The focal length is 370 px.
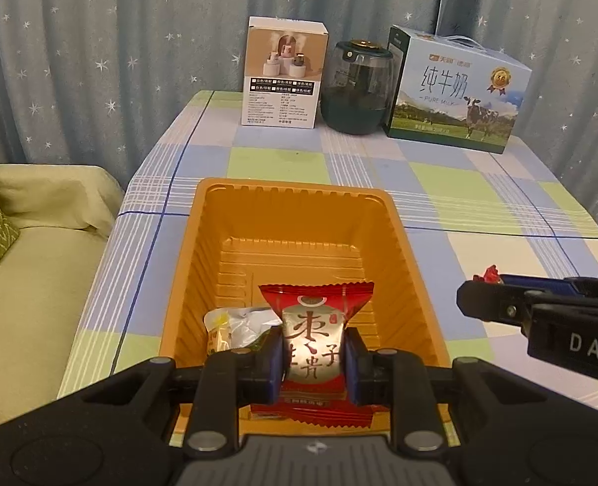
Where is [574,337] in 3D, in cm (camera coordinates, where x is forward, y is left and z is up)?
(9.2, -8.8, -3.0)

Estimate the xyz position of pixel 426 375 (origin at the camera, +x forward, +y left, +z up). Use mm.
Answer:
(87, -32, -34)

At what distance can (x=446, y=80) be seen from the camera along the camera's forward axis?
599mm

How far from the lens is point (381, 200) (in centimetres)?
40.8

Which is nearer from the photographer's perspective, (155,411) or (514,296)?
(155,411)

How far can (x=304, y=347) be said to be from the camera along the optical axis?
0.453 ft

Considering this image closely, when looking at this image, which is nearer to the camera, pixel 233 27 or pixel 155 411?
pixel 155 411

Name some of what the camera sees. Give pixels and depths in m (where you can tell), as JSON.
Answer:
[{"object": "sofa", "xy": [28, 249], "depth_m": 0.788}, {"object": "orange plastic tray", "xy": [296, 209], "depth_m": 0.413}, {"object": "white carton", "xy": [283, 75], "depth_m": 0.587}, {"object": "red snack packet", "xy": [316, 313], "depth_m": 0.147}, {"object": "blue milk box", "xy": [454, 90], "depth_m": 0.611}, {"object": "dark glass jar", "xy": [360, 88]}]

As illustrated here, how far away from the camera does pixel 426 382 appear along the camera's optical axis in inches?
3.23

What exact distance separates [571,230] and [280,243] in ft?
1.674

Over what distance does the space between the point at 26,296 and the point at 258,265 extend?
2.186 ft

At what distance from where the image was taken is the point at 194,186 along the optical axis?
488mm

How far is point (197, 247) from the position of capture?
329 millimetres

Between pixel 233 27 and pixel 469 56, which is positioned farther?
pixel 233 27

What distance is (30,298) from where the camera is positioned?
2.251 ft

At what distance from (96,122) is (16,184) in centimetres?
28.4

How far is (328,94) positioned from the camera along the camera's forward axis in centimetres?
63.1

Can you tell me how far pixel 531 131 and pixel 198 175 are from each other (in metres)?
0.914
